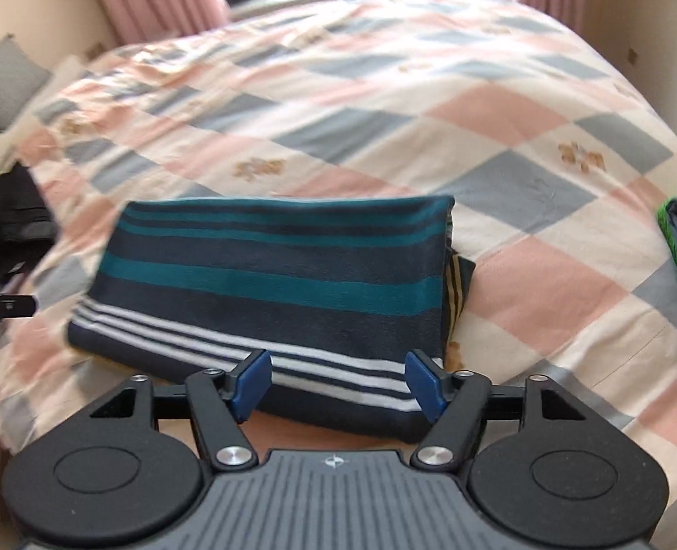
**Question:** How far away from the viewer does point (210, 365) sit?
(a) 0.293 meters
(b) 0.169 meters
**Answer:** a

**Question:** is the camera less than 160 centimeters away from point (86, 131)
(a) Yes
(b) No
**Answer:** a

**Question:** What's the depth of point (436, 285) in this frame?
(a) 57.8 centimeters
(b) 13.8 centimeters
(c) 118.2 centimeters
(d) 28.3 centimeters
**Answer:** d

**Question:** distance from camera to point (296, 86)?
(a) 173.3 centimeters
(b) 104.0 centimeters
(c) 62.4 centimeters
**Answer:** c

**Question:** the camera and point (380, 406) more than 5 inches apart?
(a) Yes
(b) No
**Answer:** a

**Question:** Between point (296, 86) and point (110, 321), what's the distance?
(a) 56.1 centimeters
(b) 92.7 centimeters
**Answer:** a

